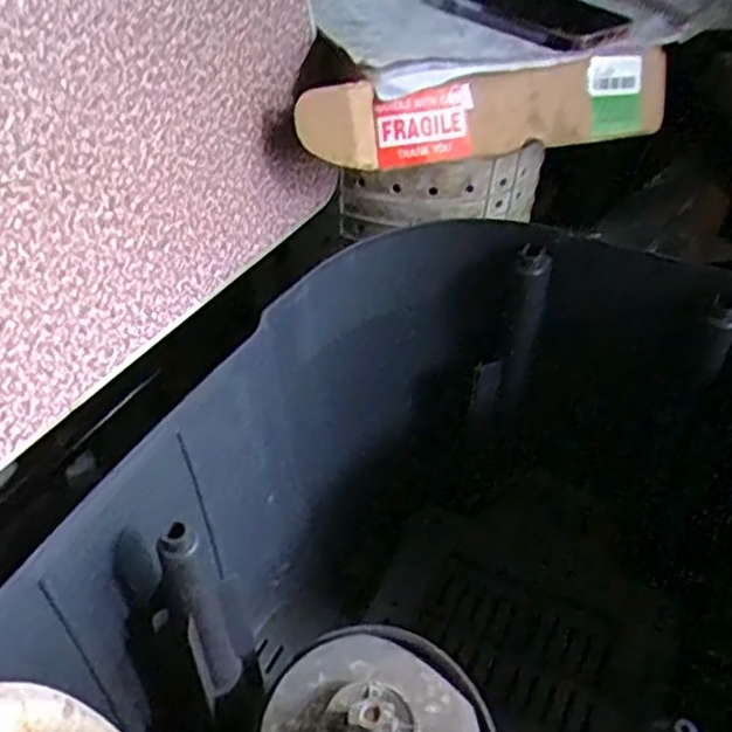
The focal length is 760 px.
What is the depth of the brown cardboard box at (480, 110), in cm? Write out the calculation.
Endpoints: (294, 130), (664, 91)
Actual size ≈ 29.0 cm
Size in the image = sqrt((664 - 294)^2 + (130 - 91)^2) = 372 px
Depth = focal length * actual size / size in the image = 760 * 29.0 / 372 = 59.2 cm
